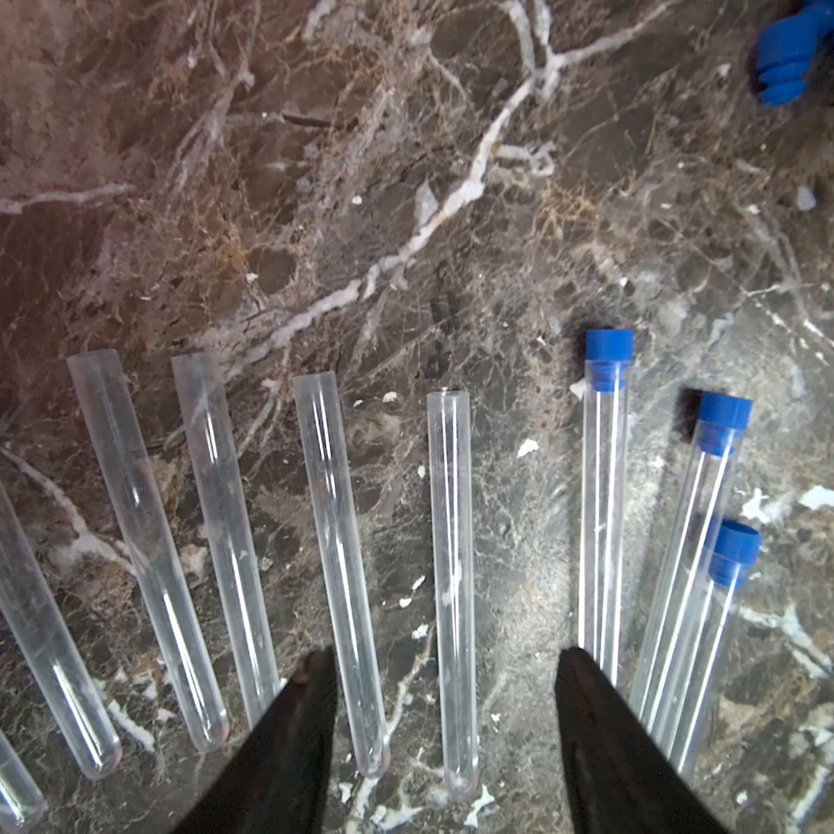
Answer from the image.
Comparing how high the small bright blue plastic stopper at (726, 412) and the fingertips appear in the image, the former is higher.
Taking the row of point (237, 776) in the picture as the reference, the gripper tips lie above it.
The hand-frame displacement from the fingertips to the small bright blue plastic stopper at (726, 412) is 10 cm to the right, 1 cm up and 8 cm forward.
